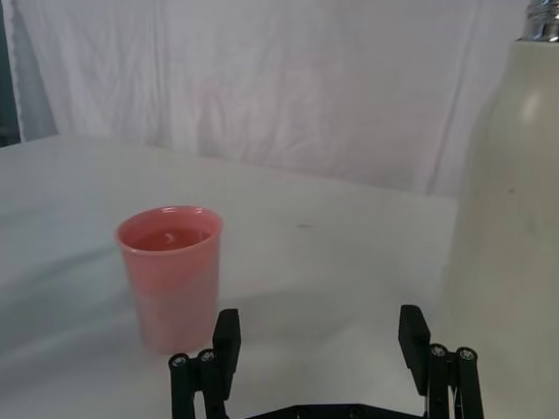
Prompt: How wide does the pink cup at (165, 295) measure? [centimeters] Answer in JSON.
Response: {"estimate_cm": 5.6}

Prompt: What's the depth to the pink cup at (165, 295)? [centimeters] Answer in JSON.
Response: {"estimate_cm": 24.9}

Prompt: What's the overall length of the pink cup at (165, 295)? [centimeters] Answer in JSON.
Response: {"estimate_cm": 10.1}

